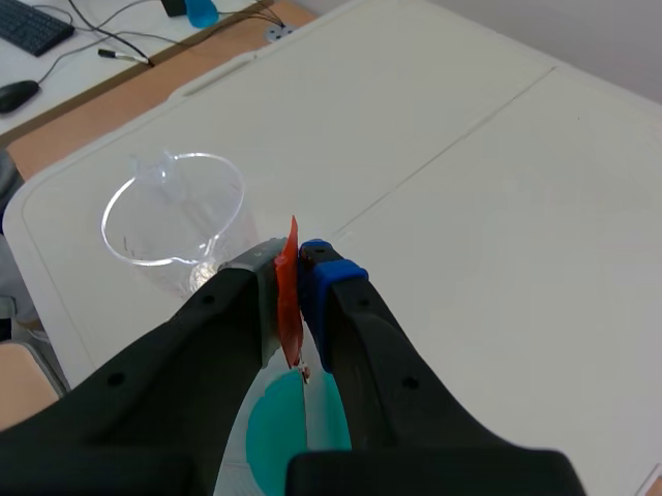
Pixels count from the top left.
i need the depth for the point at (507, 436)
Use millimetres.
260mm
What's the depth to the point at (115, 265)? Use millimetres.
350mm
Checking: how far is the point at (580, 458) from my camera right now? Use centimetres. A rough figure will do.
25cm
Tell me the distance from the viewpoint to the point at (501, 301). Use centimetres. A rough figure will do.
31cm
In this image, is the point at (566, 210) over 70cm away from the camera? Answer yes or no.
no
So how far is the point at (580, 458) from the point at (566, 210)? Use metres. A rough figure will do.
0.19m
